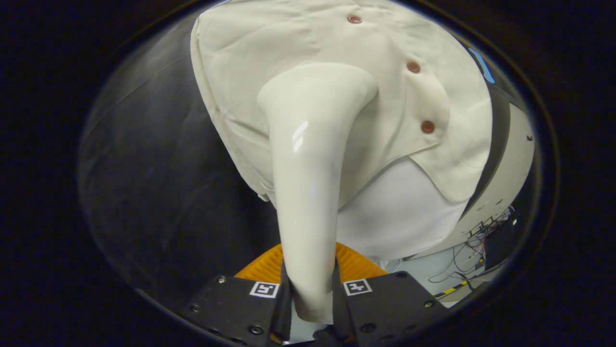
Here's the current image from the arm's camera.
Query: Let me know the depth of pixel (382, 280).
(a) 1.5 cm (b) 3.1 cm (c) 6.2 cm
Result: (c)
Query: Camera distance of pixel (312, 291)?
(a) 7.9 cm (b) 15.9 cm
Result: (a)
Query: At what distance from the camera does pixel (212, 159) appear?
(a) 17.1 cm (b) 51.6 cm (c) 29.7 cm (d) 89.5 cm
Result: (c)
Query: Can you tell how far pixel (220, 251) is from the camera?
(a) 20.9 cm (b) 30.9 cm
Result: (b)
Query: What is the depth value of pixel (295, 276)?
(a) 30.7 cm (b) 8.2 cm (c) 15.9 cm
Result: (b)
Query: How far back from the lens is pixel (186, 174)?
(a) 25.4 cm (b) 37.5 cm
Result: (a)
